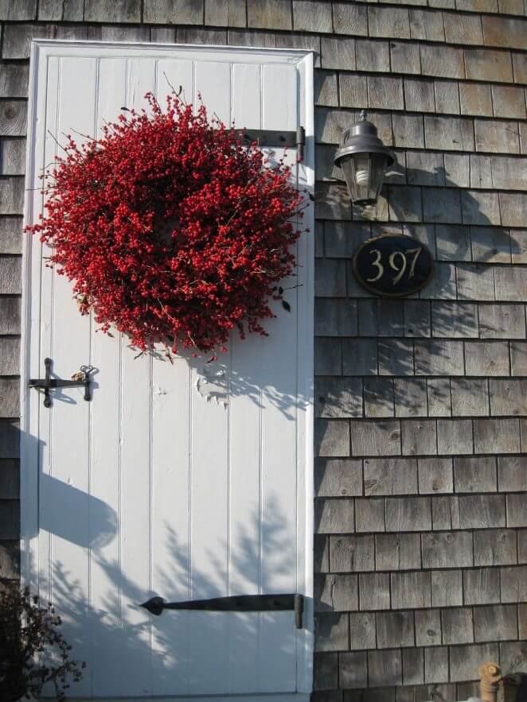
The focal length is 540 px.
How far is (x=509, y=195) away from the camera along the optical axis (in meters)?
2.55

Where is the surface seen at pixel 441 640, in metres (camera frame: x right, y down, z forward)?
(0.78, 1.26, 2.37)

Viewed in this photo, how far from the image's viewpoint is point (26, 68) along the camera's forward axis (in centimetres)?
242

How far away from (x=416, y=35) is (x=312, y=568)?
2.48 meters

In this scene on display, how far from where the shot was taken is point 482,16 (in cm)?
260

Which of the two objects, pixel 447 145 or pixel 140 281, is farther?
pixel 447 145

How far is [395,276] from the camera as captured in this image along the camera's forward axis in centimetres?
242

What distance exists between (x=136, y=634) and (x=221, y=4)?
2797 mm

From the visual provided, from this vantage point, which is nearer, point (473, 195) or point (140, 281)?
point (140, 281)

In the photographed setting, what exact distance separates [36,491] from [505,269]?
7.59ft

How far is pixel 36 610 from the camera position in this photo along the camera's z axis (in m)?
2.12

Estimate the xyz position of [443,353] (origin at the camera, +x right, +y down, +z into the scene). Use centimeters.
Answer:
(82, 1, 246)

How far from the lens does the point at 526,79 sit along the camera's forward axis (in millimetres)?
2588

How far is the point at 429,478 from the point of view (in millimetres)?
2414

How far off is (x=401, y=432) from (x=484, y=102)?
5.24 ft

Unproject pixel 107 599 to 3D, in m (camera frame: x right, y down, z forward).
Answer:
(-0.66, 1.04, 2.28)

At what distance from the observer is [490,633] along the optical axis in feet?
7.86

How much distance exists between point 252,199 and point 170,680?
2015 millimetres

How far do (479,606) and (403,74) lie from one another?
2444mm

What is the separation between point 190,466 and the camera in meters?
2.33
